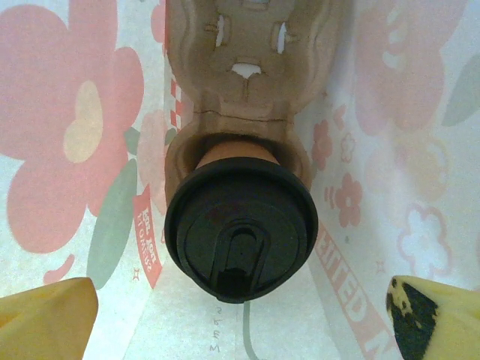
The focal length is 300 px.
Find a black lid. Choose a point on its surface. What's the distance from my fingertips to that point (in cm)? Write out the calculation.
Where the fingertips would meet: at (241, 292), depth ≈ 9.3 cm
Black lid: at (242, 220), depth ≈ 15.4 cm
Forward = object depth - fingertip depth = 15.4 - 9.3 = 6.1 cm
Right of the fingertips ≈ 0.2 cm
Down from the fingertips ≈ -1.4 cm
Straight-line distance = √(forward² + right² + down²) = √(6.1² + 0.2² + (-1.4)²) = 6.3 cm
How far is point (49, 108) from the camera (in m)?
0.088
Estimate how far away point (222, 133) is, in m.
0.215
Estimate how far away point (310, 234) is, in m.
0.167
